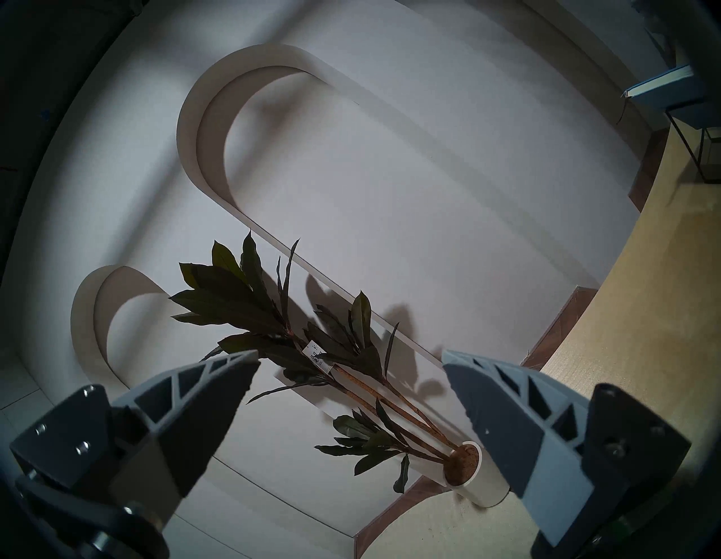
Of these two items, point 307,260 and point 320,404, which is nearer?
point 320,404

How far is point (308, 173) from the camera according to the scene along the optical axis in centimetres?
134.4

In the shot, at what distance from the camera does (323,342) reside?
106.1 centimetres

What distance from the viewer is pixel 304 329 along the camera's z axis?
111.3 cm

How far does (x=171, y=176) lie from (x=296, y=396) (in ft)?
4.086

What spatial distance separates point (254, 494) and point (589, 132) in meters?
2.866

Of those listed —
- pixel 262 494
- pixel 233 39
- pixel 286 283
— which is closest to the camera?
pixel 286 283

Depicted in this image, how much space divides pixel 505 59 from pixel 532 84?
206mm

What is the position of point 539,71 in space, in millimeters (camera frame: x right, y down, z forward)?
(1052, -1163, 1271)

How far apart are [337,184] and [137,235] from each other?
1006 mm

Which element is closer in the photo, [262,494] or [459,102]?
[459,102]

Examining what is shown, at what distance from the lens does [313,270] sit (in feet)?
4.223

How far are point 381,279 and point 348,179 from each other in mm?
529

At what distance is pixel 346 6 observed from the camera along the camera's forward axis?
1.084m

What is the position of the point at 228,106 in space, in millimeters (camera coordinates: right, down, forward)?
(-658, -897, 1317)

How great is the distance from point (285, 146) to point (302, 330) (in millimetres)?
910

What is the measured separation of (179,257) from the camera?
119.6 cm

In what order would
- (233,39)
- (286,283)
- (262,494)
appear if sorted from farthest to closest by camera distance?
1. (262,494)
2. (233,39)
3. (286,283)

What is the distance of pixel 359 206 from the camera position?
1.355m

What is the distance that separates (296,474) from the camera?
1.473 m

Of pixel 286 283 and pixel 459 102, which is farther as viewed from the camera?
pixel 459 102

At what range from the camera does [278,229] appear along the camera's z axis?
4.512 ft

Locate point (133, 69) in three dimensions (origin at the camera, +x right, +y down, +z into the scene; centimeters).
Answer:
(-116.7, -110.5, 111.6)
